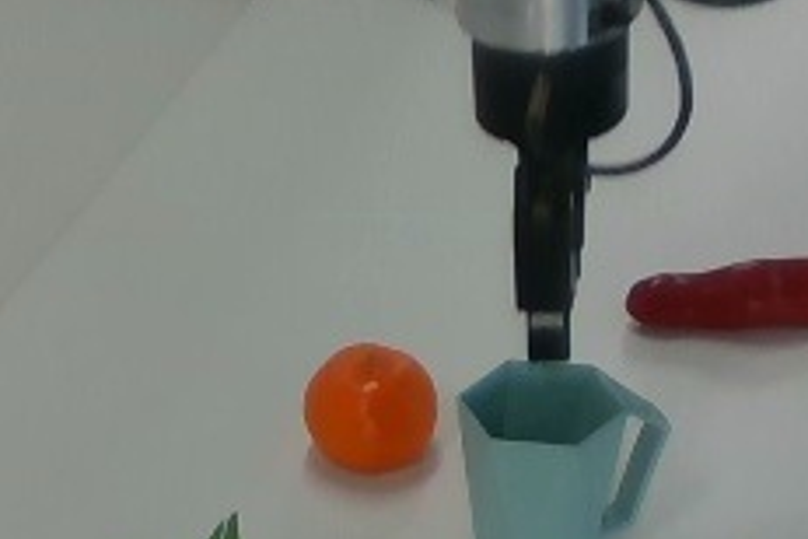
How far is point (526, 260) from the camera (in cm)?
101.8
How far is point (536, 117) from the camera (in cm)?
100.6
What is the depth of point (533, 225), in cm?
100.6
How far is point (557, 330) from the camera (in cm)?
106.0
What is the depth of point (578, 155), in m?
1.063
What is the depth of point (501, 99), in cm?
101.0
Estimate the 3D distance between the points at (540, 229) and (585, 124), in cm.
5.4
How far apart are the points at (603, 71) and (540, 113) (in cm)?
3.5
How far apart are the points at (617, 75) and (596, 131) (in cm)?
2.8
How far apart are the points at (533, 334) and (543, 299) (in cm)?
3.4
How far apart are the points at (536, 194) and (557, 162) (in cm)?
1.8
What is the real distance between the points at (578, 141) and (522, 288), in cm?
7.4
